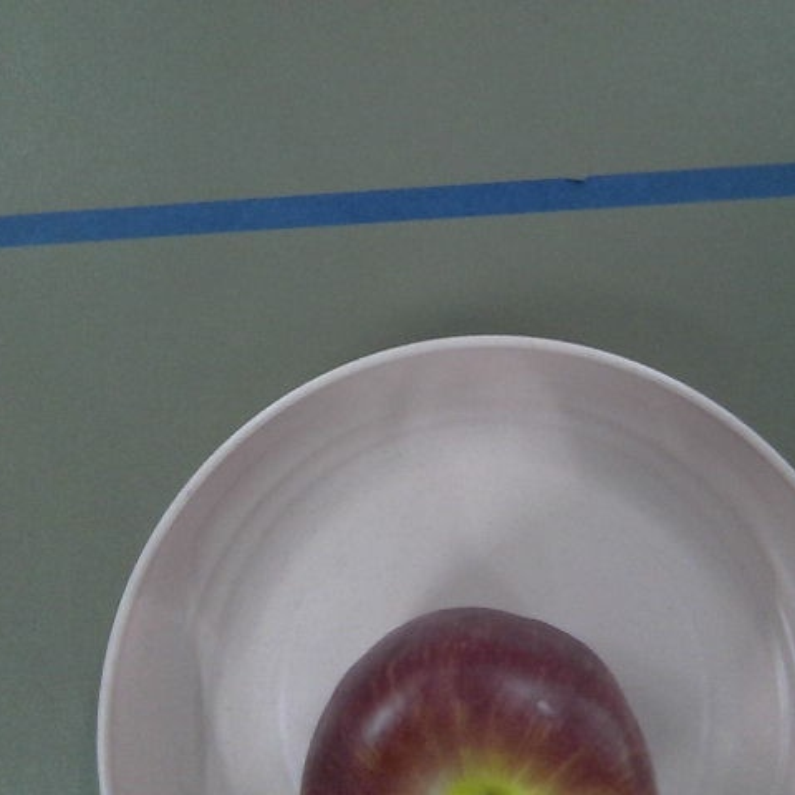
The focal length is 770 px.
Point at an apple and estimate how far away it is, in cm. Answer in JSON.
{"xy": [474, 699], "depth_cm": 15.6}
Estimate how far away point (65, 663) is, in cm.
22.7
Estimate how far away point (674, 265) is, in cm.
22.3
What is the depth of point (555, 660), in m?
0.164
